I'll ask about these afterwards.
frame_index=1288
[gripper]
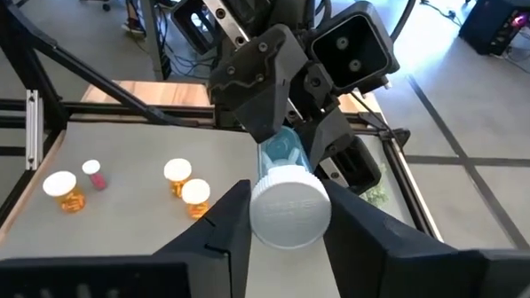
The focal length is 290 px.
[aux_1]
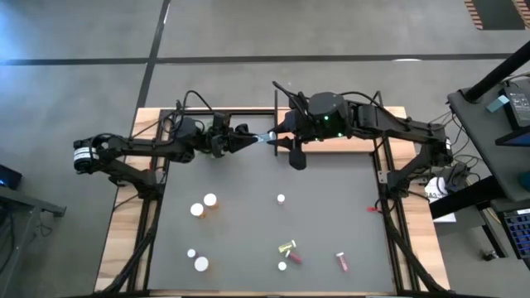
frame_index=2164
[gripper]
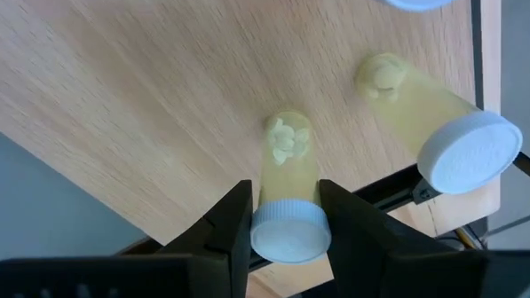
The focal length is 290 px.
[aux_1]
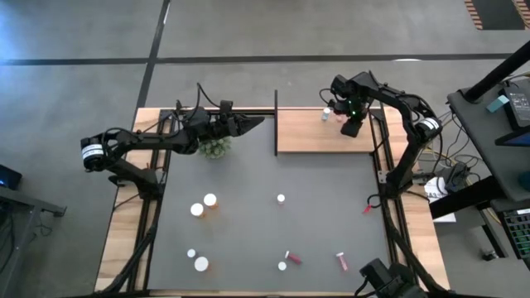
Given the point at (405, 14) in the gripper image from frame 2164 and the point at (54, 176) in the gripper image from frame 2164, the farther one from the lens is the point at (54, 176) in the gripper image from frame 2164.
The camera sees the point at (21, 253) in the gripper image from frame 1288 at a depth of 45.0 cm.
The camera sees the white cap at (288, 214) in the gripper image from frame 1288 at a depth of 8.9 cm.
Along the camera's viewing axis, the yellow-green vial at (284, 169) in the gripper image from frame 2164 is 10.5 cm out.
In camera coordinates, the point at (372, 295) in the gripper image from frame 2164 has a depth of 6.5 cm.
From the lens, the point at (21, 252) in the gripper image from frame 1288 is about 45.1 cm away.
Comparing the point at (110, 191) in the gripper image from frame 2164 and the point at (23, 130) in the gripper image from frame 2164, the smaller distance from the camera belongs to the point at (23, 130) in the gripper image from frame 2164.
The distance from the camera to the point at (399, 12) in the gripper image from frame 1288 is 338.1 cm.
